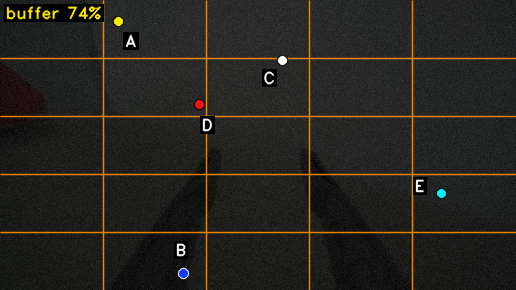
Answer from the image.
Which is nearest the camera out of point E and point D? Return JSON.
{"value": "point E"}
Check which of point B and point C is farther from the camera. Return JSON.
{"value": "point C"}
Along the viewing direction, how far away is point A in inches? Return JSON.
{"value_in": 25.7}
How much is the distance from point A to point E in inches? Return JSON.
{"value_in": 42.1}
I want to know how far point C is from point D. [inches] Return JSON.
{"value_in": 12.0}
